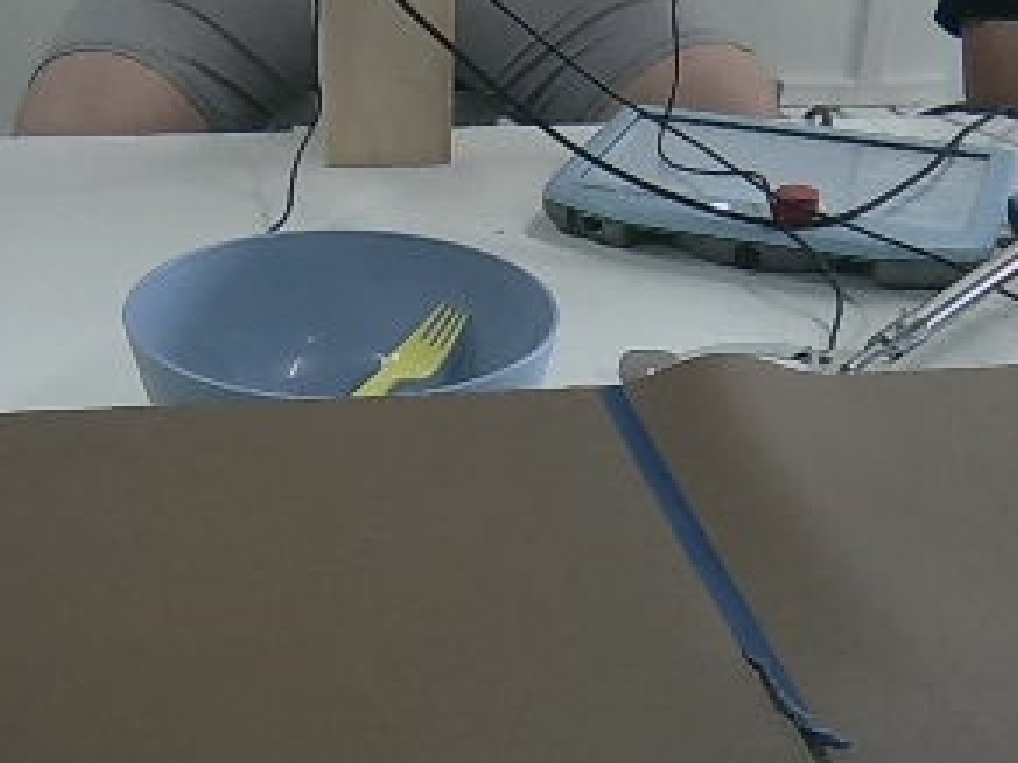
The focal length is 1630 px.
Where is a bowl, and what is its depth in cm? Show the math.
Position in the image: (292, 316)
Edge pixels: (127, 323), (554, 304)
Size in pixels = √((554 − 127)² + (323 − 304)²) = 427 px
Actual size ≈ 19.5 cm
Distance = focal length × actual size / size in pixels = 1630 × 19.5 / 427 = 74.4 cm
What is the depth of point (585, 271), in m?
1.033
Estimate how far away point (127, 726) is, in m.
0.465
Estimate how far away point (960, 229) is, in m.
1.038
